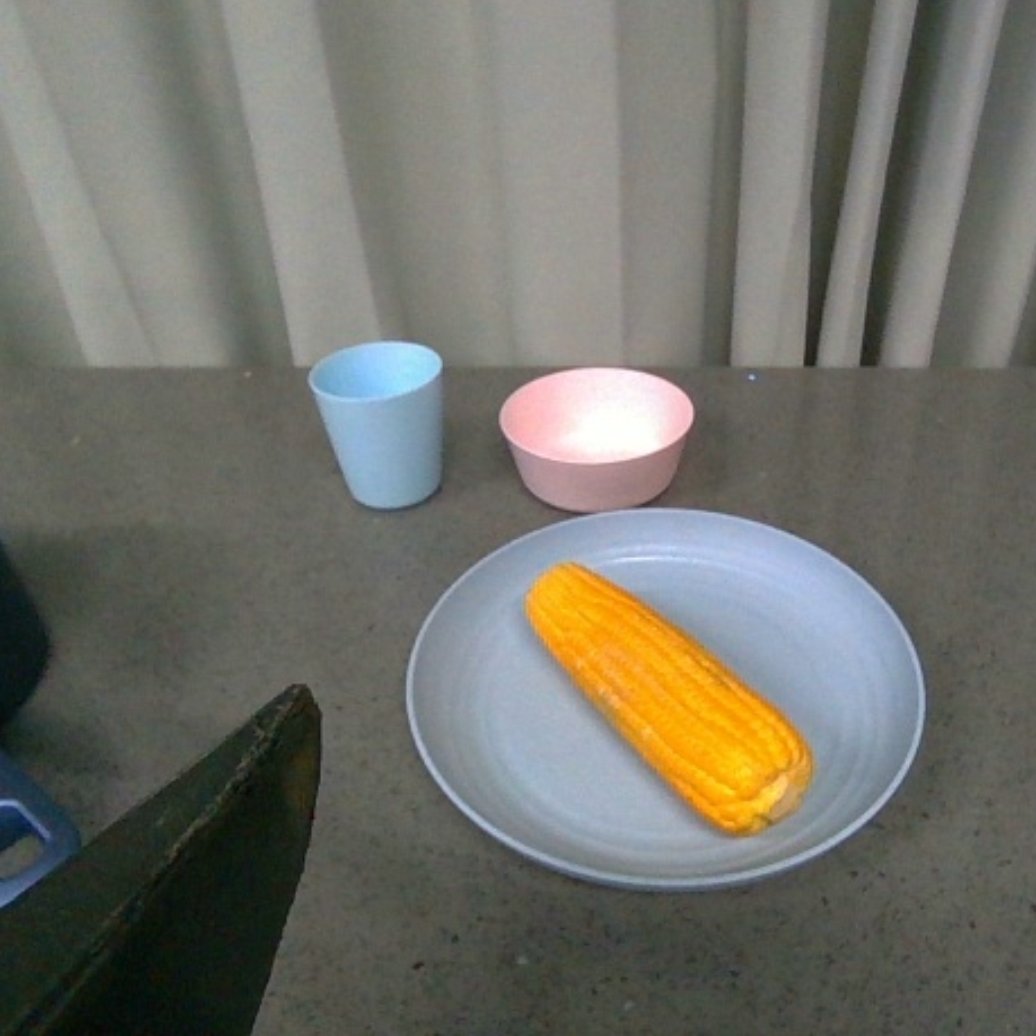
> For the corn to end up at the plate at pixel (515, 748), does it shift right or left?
left
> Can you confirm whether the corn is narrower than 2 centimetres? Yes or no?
no
